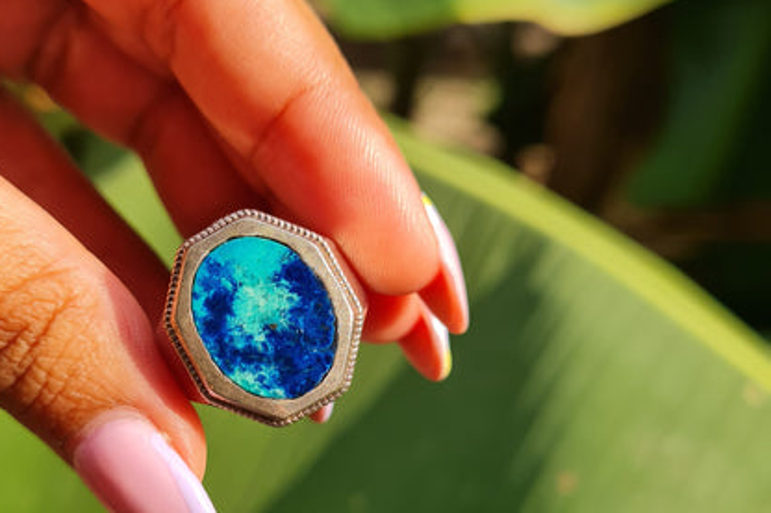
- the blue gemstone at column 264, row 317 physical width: 15 mm
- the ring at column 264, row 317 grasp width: 21 mm
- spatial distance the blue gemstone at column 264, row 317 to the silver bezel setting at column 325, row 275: 9 mm
